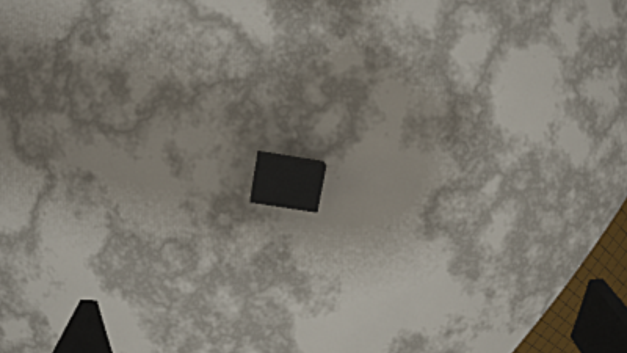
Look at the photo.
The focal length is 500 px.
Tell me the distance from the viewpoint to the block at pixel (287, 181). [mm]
approximately 386 millimetres
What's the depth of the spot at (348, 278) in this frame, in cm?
approximately 43.2 centimetres
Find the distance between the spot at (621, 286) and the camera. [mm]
approximately 1237 millimetres
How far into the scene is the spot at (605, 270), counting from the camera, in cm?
approximately 121.7 centimetres
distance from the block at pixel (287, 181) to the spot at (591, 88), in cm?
approximately 29.6 centimetres
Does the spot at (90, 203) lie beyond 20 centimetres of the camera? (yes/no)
yes
